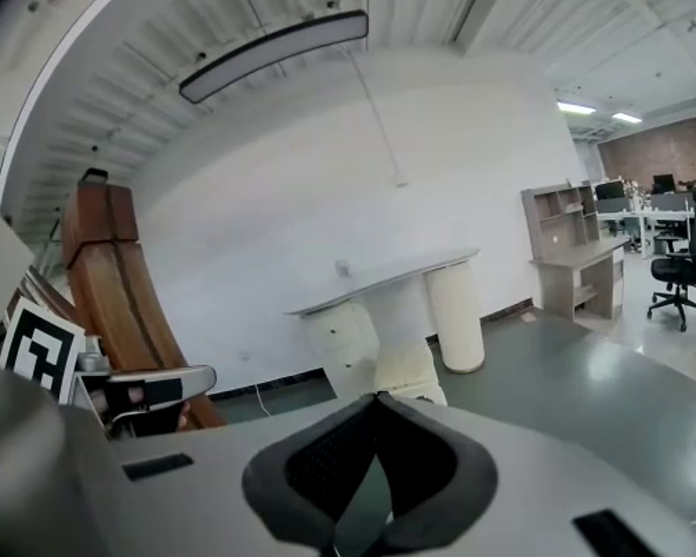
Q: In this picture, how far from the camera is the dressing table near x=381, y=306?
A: Looks like 153.4 centimeters.
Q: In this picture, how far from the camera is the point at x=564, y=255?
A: Looks like 116.5 centimeters.
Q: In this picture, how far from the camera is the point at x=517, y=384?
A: Looks like 80.4 centimeters.
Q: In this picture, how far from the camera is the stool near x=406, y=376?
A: Looks like 71.7 centimeters.
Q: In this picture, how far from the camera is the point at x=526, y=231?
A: Looks like 133.0 centimeters.
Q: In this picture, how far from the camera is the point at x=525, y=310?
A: Looks like 139.5 centimeters.
